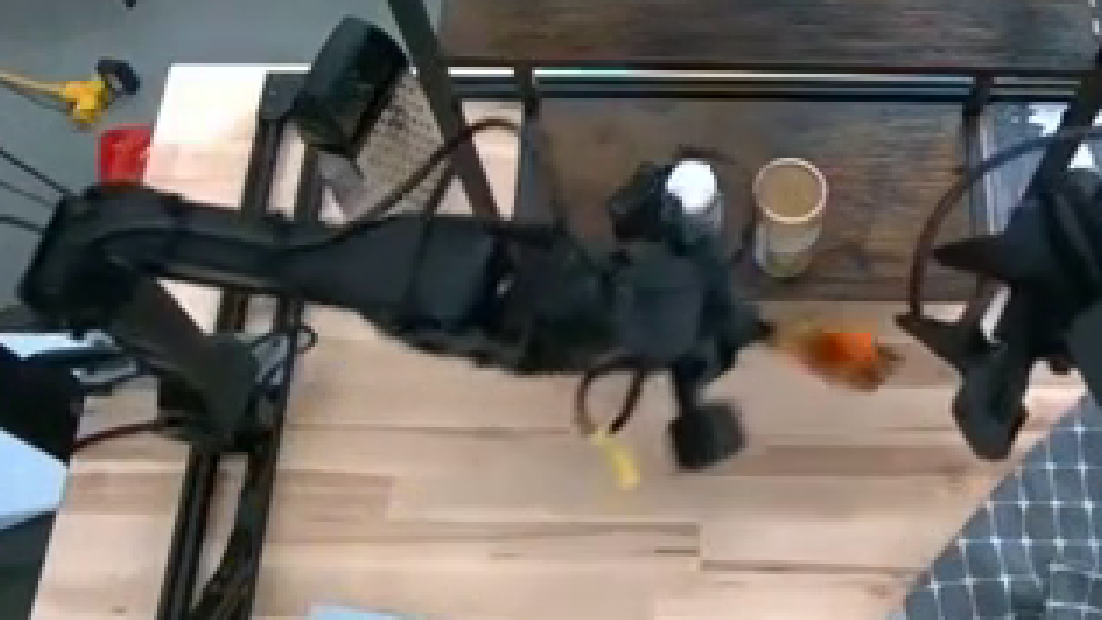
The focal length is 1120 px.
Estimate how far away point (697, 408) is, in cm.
68.7
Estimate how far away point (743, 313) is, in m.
0.664
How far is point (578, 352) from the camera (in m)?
0.607
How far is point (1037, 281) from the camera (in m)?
0.573
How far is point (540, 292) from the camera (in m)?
0.606
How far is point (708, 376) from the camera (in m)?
0.724
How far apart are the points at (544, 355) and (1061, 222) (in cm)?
29.4
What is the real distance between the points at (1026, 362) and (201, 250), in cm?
46.6
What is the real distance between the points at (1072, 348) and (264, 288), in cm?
45.1
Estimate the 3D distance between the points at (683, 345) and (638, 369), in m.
0.038
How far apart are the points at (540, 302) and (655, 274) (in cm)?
6.4
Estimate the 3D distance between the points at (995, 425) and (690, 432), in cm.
19.0
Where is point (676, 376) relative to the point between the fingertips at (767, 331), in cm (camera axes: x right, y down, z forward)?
-6.2, 2.4, -7.4
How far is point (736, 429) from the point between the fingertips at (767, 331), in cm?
11.4
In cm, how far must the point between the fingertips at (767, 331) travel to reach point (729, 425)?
11.6
